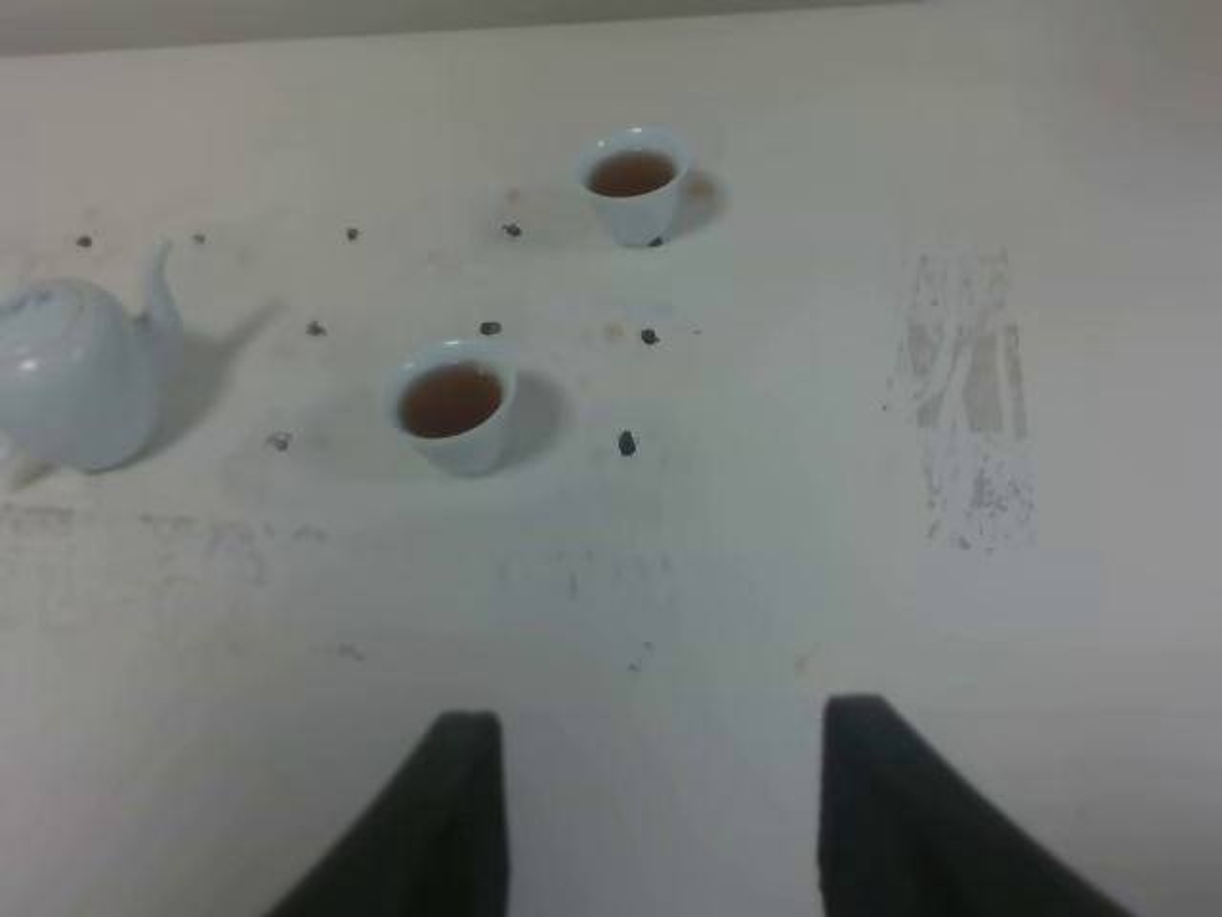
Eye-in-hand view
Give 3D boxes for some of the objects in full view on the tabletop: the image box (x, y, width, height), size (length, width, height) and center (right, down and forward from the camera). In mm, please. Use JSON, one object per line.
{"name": "white tea cup", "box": [386, 338, 131, 138], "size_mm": [52, 47, 42], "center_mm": [-63, -15, 483]}

